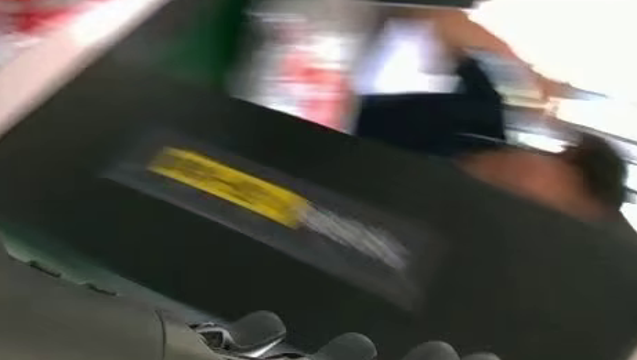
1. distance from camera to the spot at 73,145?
It's 43.3cm away.
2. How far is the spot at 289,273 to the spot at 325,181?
It's about 7.8cm.
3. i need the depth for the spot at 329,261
About 35.1cm.
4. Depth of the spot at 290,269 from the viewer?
34.8cm, roughly.
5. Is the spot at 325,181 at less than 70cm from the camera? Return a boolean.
true
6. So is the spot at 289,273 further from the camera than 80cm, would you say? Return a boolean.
false
